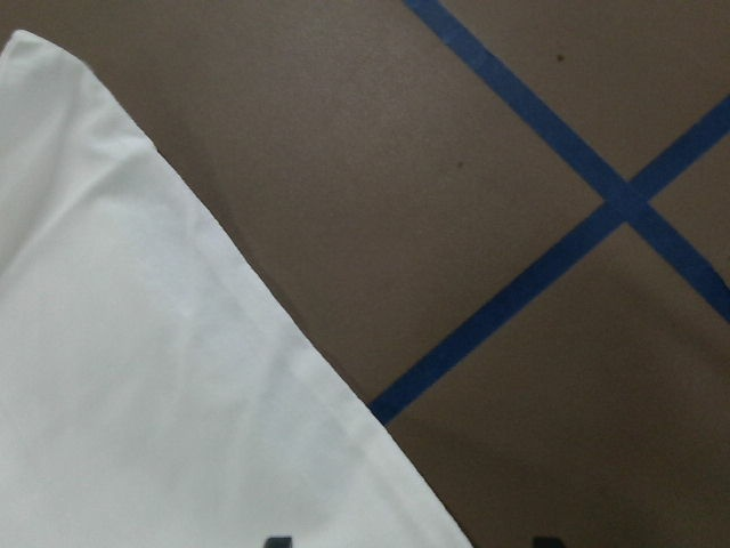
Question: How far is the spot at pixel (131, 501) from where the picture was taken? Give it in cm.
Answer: 21.5 centimetres

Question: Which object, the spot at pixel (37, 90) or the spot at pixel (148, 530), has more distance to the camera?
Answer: the spot at pixel (37, 90)

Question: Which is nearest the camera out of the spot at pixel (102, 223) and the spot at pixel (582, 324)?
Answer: the spot at pixel (582, 324)

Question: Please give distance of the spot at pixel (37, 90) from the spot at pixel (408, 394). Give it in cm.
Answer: 22.5 centimetres

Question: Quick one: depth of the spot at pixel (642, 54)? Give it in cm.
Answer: 19.6 centimetres

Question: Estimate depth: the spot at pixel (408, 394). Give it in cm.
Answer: 19.9 centimetres

